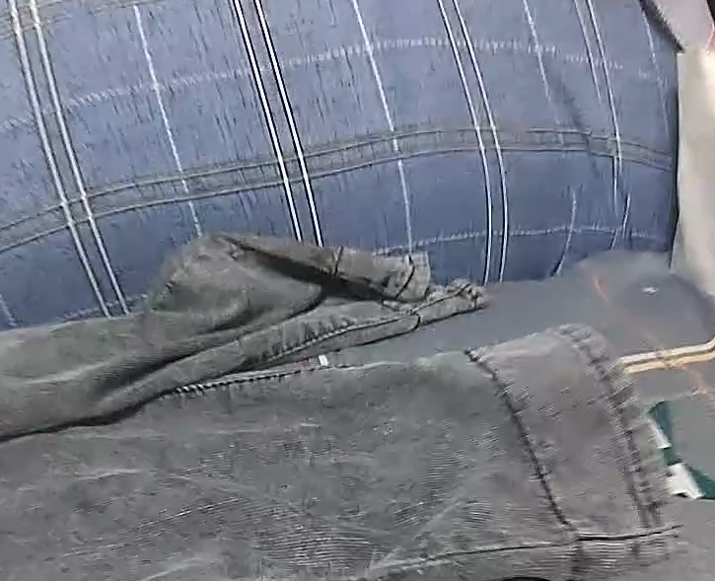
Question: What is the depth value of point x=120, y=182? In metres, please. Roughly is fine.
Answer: 0.41 metres

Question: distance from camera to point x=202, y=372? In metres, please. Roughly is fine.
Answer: 0.34 metres

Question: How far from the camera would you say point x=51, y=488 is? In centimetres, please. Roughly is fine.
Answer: 26 centimetres

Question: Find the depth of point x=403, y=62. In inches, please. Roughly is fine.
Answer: 18 inches

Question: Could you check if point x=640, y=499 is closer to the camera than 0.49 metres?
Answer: Yes

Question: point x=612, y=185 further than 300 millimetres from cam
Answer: Yes

